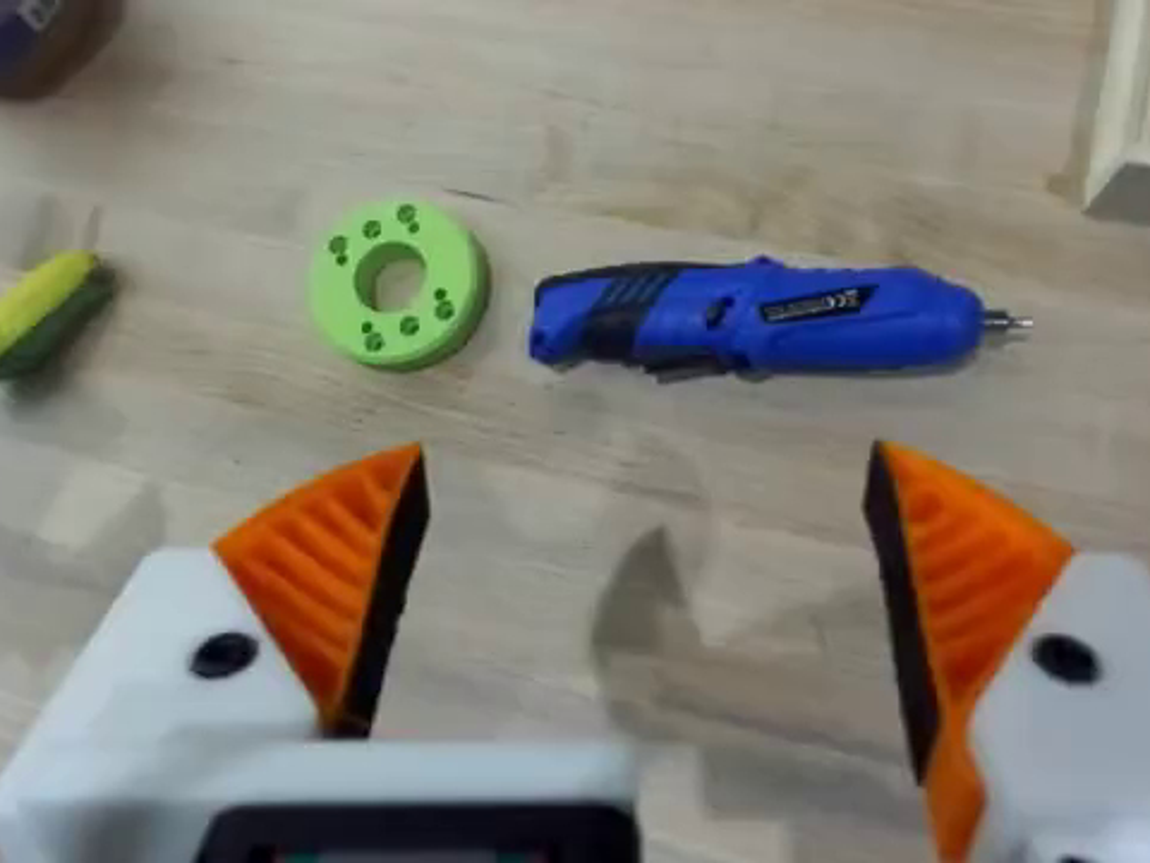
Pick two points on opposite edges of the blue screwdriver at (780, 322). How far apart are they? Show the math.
Real size ≈ 4.9 cm
Edges: (779, 264), (781, 372)
Size in the image = √((781 - 779)² + (372 - 264)²) = 108 px
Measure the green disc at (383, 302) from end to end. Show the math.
Real size ≈ 8.5 cm
Edges: (340, 346), (460, 226)
Size in the image = √((460 - 340)² + (346 - 226)²) = 170 px
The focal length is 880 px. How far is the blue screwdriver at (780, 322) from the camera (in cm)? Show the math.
Depth = focal length × real size / size in the image = 880 × 4.9 / 108 = 39.9 cm
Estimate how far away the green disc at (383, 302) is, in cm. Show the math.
Depth = focal length × real size / size in the image = 880 × 8.5 / 170 = 44.0 cm
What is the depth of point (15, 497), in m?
0.464
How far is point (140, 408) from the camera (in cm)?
46.6
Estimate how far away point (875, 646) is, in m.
0.391
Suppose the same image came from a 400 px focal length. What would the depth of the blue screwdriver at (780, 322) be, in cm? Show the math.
Depth = focal length × real size / size in the image = 400 × 4.9 / 108 = 18.1 cm
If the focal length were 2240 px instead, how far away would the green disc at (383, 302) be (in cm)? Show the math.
Depth = focal length × real size / size in the image = 2240 × 8.5 / 170 = 112.0 cm
